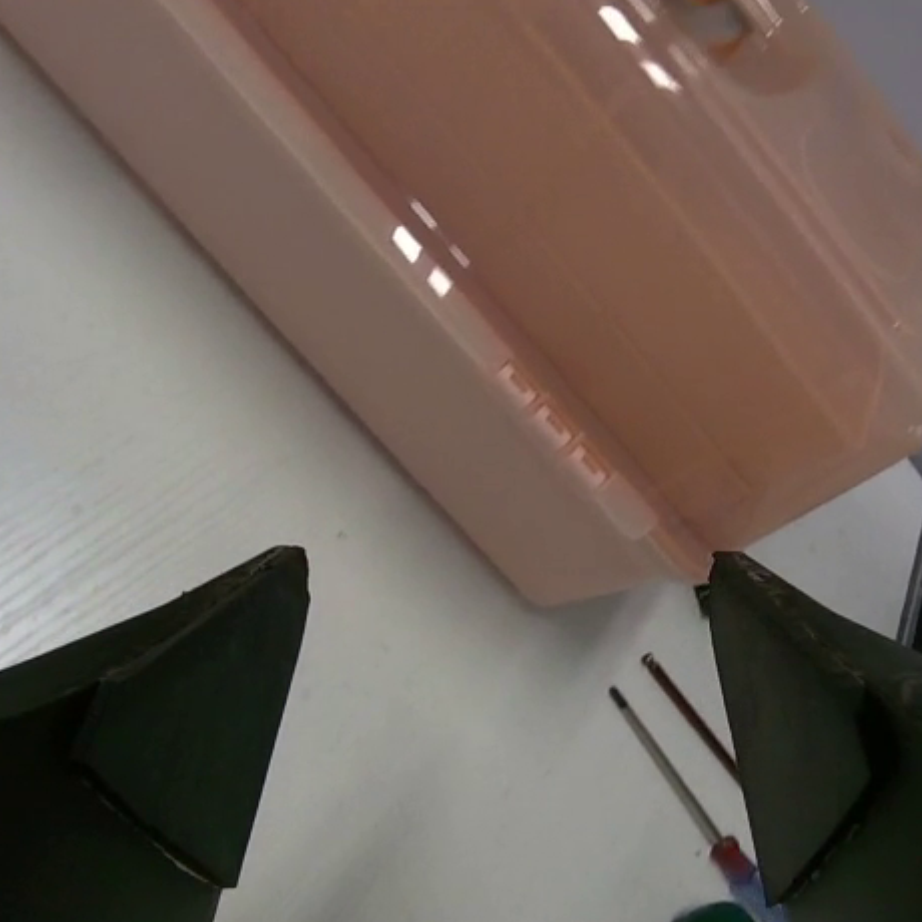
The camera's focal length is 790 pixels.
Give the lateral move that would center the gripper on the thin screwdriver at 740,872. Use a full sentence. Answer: The sideways correction needed to align the end effector with the thin screwdriver at 740,872 is 11 cm right.
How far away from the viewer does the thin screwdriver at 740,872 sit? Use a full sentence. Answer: Along the camera's viewing axis, the thin screwdriver at 740,872 is 40 cm out.
